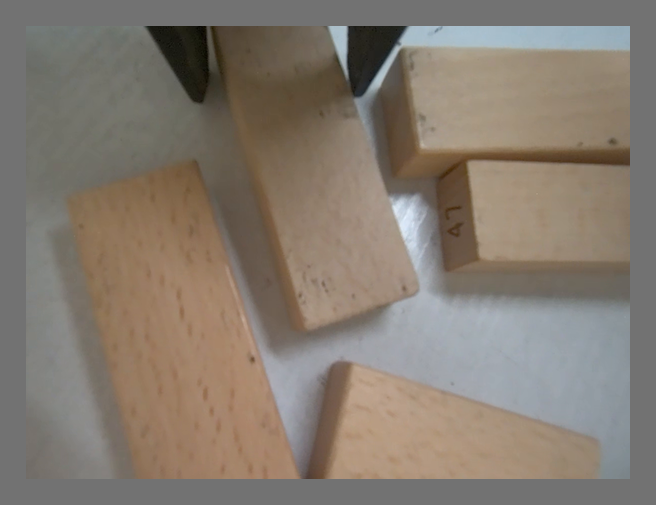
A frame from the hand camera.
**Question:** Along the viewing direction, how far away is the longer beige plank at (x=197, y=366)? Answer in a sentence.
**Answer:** The longer beige plank at (x=197, y=366) has a depth from the camera of 2.8 inches.

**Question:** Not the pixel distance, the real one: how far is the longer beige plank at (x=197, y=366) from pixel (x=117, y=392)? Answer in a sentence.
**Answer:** The segment joining the longer beige plank at (x=197, y=366) and pixel (x=117, y=392) has a length of 0.7 inches.

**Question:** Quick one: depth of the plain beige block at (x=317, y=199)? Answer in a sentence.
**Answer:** The distance from the camera to the plain beige block at (x=317, y=199) is 3.3 inches.

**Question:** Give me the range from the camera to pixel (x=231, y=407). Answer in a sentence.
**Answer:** The distance from the camera to pixel (x=231, y=407) comes out to 2.7 inches.

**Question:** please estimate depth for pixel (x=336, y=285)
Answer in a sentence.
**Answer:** The photo places pixel (x=336, y=285) at a depth of 3.1 inches.

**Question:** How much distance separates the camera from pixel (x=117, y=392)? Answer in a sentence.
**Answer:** The distance between the lens and pixel (x=117, y=392) is 2.6 inches.

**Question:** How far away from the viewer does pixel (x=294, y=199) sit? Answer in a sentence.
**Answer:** Pixel (x=294, y=199) lies at roughly 3.2 inches from the camera.

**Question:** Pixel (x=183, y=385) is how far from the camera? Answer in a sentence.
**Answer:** In camera coordinates, pixel (x=183, y=385) has a depth of 2.7 inches.

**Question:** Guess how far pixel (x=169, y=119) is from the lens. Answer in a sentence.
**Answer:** Pixel (x=169, y=119) lies at roughly 3.7 inches from the camera.

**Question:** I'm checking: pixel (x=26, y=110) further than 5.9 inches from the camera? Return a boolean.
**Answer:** False

